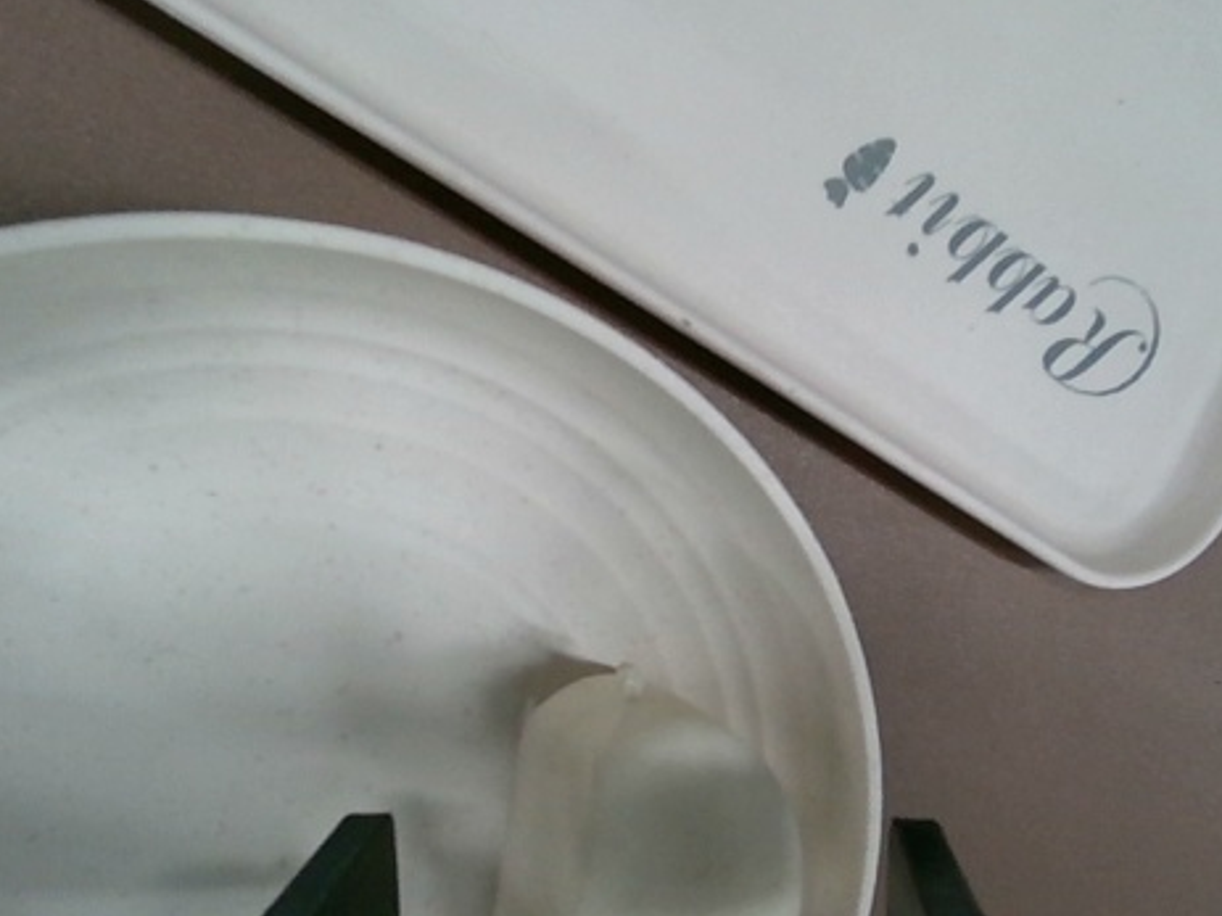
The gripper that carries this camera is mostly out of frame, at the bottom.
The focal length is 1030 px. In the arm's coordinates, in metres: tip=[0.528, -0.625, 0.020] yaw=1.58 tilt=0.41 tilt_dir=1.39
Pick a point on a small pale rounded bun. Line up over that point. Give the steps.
Small pale rounded bun: pixel (642, 904)
Where the gripper would land: (640, 894)
Gap right in the picture ≈ -0.005 m
Gap up in the picture ≈ 0.008 m
Picture right, in the arm's axes = (cos(yaw), sin(yaw)) = (cos(1.58), sin(1.58)) = (-0.009, 1.000)
Picture up, in the arm's axes = (-sin(yaw), cos(yaw)) = (-1.000, -0.009)
Move = gap right × picture right + gap up × picture up = -0.005 × (-0.009, 1.000) + 0.008 × (-1.000, -0.009) = (-0.008, -0.005) m
New position = tip + move = (0.528, -0.625) + (-0.008, -0.005) = (0.520, -0.630) m
Length of the move = √((-0.008)² + (-0.005)²) = 0.009 m
Lined up to begin with (within 0.02 m)? 0.009 < 0.02, so yes
